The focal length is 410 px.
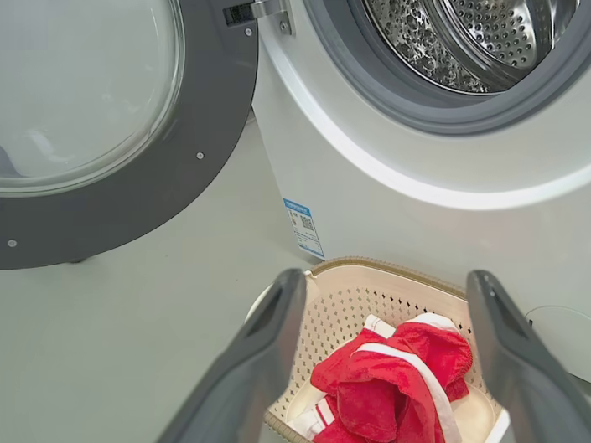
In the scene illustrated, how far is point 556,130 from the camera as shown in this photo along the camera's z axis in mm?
317

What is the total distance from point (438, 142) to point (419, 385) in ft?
0.794

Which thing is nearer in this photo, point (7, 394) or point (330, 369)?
point (330, 369)

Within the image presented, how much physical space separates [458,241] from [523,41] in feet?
1.334

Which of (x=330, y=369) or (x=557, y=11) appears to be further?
(x=557, y=11)

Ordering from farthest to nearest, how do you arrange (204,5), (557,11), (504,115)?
1. (557,11)
2. (204,5)
3. (504,115)

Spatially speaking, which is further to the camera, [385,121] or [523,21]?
[523,21]

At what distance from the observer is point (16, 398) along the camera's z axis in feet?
2.156

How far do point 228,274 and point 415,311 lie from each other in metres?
0.395

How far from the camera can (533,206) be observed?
1.142 ft

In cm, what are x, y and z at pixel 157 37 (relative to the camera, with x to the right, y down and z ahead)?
(-12.6, -17.0, 41.2)

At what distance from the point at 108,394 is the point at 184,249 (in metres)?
0.318

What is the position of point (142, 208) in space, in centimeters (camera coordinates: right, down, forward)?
(-16.3, -1.3, 47.8)

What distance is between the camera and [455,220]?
1.405ft

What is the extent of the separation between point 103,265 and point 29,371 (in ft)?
0.790

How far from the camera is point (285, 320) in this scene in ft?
0.286

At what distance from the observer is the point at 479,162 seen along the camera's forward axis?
0.389 m

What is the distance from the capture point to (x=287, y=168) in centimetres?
61.8

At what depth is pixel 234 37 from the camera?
0.457 metres

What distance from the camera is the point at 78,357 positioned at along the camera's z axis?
0.699 meters

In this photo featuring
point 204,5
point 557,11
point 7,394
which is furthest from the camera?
point 7,394

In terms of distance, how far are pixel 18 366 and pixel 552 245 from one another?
792 mm

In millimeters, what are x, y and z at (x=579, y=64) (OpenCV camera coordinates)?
(208, -118, 278)
